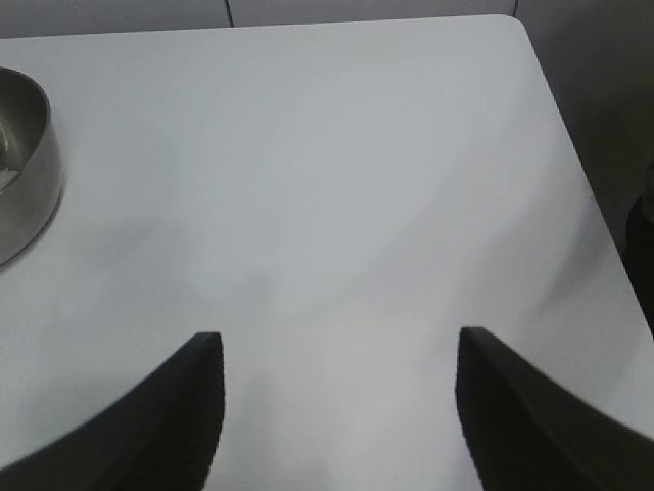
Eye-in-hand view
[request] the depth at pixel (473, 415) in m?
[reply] 0.110 metres.
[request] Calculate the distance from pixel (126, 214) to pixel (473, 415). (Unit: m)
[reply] 0.394 metres.
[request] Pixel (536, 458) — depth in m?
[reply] 0.080 metres.
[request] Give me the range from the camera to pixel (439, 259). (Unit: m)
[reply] 0.409 metres.
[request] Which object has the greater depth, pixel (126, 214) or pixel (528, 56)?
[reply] Pixel (528, 56).
